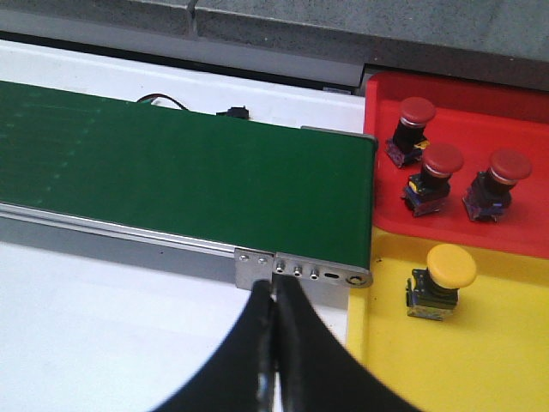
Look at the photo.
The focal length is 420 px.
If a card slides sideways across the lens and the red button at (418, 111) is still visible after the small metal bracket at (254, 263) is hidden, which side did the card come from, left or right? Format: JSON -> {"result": "left"}
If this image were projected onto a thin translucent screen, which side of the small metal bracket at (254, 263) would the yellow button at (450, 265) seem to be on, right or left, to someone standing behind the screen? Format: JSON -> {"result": "left"}
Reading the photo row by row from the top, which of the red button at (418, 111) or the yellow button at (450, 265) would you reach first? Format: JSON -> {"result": "the red button"}
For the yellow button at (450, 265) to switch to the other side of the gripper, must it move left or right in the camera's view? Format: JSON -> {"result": "left"}
